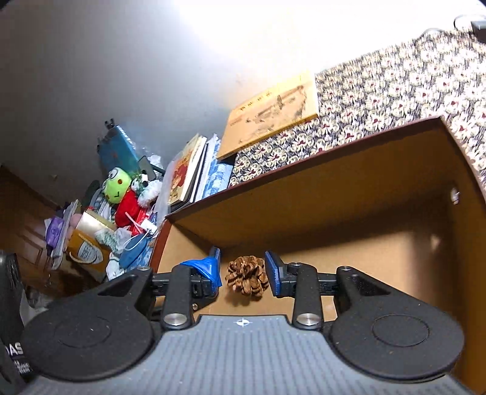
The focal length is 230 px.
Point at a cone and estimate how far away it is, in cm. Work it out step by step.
Position in the image: (247, 279)
Opposite edges: (243, 294), (253, 255)
Apparent size = sqrt((253 - 243)^2 + (294 - 255)^2) = 40 px
True size ≈ 4.7 cm
Depth = focal length * true size / apparent size = 230 * 4.7 / 40 = 27.0 cm
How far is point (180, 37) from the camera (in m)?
0.423
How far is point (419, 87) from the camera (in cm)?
23.4
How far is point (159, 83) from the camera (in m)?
0.544
